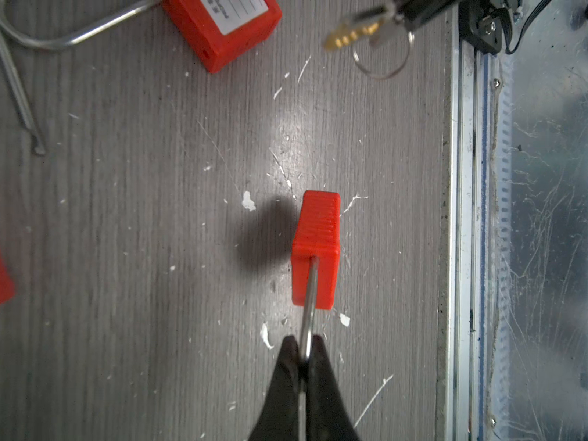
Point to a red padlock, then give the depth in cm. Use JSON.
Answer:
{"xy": [316, 248], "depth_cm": 10.2}

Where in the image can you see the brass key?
(351, 30)

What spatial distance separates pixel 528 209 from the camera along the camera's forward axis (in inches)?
12.56

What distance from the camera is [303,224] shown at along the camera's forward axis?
4.51 inches

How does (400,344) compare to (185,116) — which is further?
(400,344)

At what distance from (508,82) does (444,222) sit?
0.659 feet

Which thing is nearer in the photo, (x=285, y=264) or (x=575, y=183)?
(x=285, y=264)

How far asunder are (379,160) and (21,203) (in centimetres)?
20.0

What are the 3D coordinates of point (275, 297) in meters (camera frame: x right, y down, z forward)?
(-0.011, 0.044, 0.152)

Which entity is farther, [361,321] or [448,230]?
[448,230]

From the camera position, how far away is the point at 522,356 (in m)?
0.317

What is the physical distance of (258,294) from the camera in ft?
0.481

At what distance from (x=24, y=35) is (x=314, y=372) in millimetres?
156

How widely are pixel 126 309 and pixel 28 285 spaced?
0.035 meters

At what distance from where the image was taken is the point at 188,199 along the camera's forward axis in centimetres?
12.7

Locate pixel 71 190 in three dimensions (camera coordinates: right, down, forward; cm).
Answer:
(-9.3, -1.2, 10.6)

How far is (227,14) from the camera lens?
113 millimetres

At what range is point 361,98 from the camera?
18.1 centimetres

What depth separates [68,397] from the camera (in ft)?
0.355
